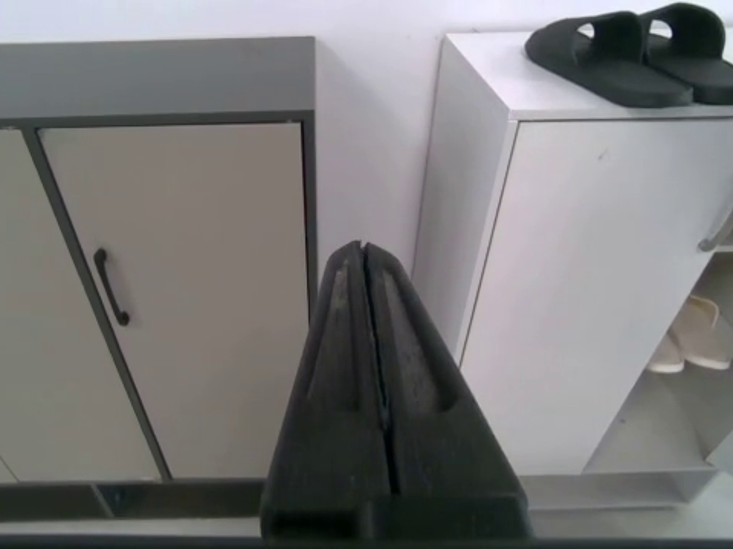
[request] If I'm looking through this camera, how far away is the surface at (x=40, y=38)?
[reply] Approximately 57.4 cm
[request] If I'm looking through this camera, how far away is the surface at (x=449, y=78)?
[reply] Approximately 60.6 cm
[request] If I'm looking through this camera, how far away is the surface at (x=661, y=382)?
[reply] Approximately 89.0 cm
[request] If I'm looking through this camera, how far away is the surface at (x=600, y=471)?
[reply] Approximately 76.5 cm
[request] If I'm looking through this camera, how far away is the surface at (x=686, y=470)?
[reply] Approximately 77.4 cm
